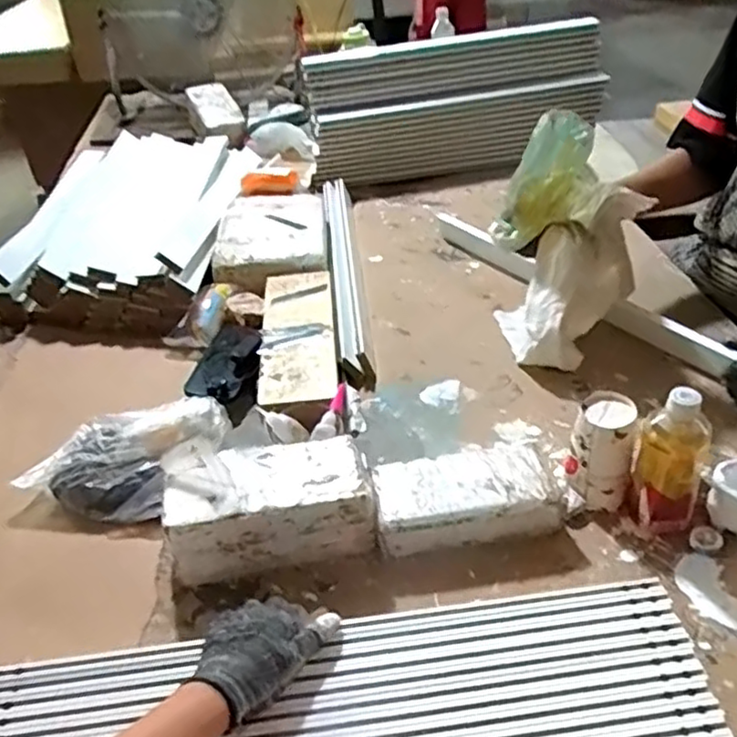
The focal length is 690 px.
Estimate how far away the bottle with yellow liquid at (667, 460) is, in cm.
74.3
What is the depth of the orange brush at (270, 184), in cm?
143.2
